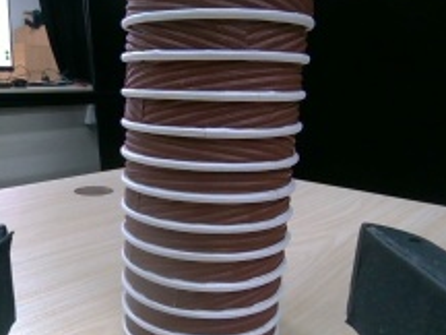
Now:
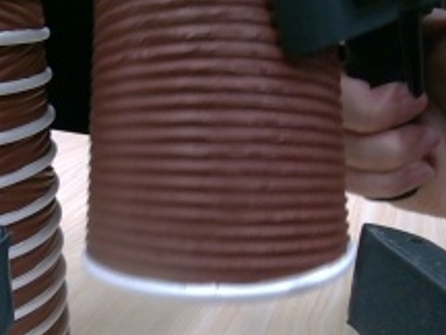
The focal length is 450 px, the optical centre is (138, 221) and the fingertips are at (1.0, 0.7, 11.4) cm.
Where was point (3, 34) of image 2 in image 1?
[294, 14]
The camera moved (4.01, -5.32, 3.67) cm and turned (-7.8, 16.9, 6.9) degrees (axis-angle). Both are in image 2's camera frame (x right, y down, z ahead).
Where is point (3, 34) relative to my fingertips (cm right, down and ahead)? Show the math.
Same point in image 1: (294, 14)
Lens distortion: small
With the camera's turn undone = (294, 14) rotated by (7.8, -16.9, -6.9) degrees = (132, -63)
Parallax in x = 132 - 3 = 129 px
Pixels from centre = 132 - 138 = -6 px
Depth = (focal length * move right - pixels from centre * move ahead) / parallax = (450 * 4.01 - (-6) * 3.67) / 129 = (1804.5 - (-22.02)) / 129 = 1826.52 / 129 = 14.2 cm
Right of the camera = (x - centre x) * depth / focal length = (3 - 138) * 14.2 / 450 = -4.3 cm
Down from the camera = (y - centre y) * depth / focal length = (34 - 221) * 14.2 / 450 = -5.9 cm
Offset = (right, down, depth) - fingertips = (-4.3, -5.9, 14.2) - (1.0, 0.7, 11.4) = (-5.3, -6.6, 2.8) cm
Between the fingers? no
